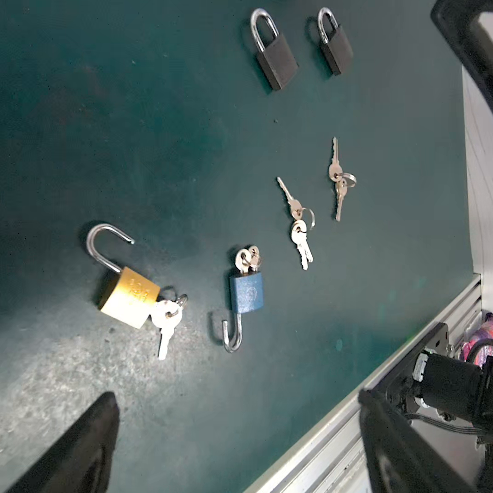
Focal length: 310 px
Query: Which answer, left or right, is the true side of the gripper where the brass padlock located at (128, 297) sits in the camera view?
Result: Left.
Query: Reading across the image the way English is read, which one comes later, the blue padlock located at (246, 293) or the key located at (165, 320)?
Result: The blue padlock.
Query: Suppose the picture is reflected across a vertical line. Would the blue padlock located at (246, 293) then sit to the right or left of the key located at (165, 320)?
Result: Left.
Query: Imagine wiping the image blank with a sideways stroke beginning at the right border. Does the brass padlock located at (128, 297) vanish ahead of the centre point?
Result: No.
